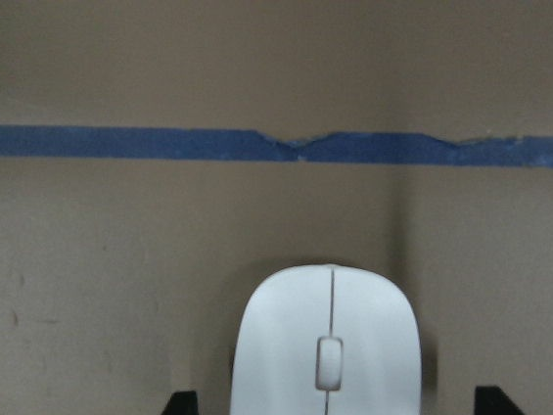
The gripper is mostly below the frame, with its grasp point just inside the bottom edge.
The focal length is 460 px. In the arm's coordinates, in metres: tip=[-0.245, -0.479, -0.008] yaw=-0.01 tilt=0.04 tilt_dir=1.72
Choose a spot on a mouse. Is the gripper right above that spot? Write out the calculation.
Mouse: pixel (327, 391)
Going straight down, the gripper lands at: (333, 398)
Gap right in the picture: about -0.002 m
Gap up in the picture: about 0.014 m
Picture right, in the arm's axes = (cos(yaw), sin(yaw)) = (cos(-0.01), sin(-0.01)) = (1.000, -0.010)
Picture up, in the arm's axes = (-sin(yaw), cos(yaw)) = (0.010, 1.000)
Move = gap right * picture right + gap up * picture up = -0.002 * (1.000, -0.010) + 0.014 * (0.010, 1.000) = (-0.002, 0.014) m
Goal = tip + move = (-0.245, -0.479) + (-0.002, 0.014) = (-0.247, -0.465) m
Distance to move = sqrt((-0.002)^2 + 0.014^2) = 0.014 m
Lined up (within 0.02 m)? 0.014 < 0.02, so yes
